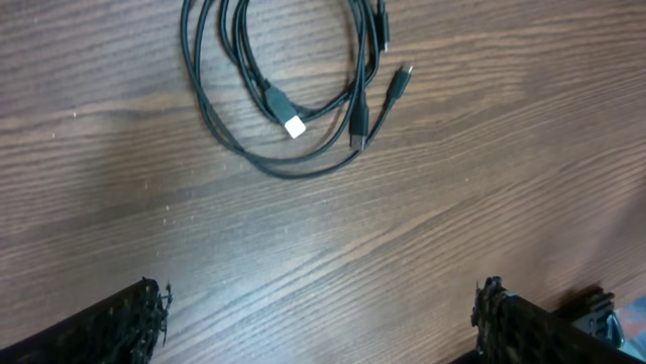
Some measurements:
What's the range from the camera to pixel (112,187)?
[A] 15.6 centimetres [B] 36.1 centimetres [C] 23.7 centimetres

[C]

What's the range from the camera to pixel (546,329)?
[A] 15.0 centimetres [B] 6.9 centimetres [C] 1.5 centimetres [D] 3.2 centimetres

[B]

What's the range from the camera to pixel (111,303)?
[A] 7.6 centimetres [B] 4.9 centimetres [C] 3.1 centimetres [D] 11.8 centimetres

[A]

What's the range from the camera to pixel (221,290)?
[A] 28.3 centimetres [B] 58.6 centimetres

[A]

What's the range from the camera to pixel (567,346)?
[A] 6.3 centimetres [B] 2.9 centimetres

[A]

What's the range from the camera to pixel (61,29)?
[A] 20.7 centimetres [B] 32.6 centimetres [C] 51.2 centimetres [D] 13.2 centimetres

[A]

